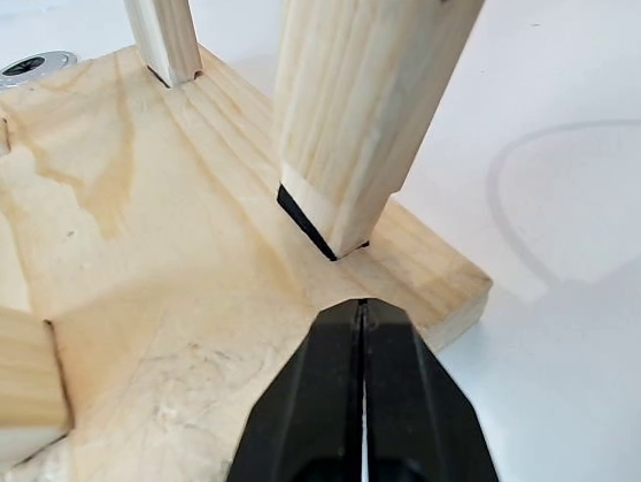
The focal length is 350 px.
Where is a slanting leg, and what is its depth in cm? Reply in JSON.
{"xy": [159, 10], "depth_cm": 18.0}
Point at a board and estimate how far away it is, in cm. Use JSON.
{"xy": [138, 231], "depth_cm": 13.2}
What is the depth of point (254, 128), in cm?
17.3
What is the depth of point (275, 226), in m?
0.130
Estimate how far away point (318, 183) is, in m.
0.112
